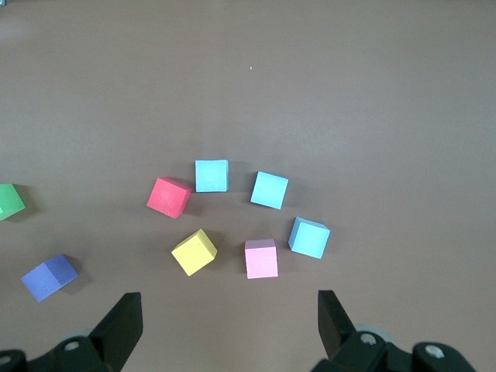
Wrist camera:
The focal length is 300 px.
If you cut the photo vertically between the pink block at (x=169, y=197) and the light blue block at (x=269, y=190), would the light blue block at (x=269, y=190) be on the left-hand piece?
No.
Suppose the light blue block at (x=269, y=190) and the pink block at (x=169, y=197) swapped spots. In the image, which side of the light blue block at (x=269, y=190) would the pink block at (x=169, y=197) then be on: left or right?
Right.
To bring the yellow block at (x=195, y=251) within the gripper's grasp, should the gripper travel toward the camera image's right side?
No.
